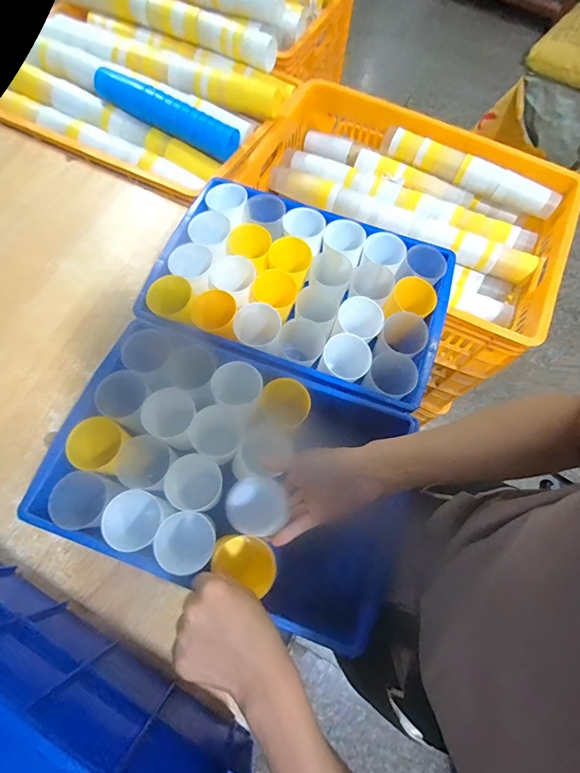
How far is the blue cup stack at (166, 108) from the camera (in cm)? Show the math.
Opposite edges: (94, 77), (236, 149)
Real size ≈ 32.2 cm
Size in pixels = √((236 - 94)² + (149 - 77)²) = 159 px
Focal length ≈ 380 px
Distance = focal length × real size / size in pixels = 380 × 32.2 / 159 = 77.0 cm
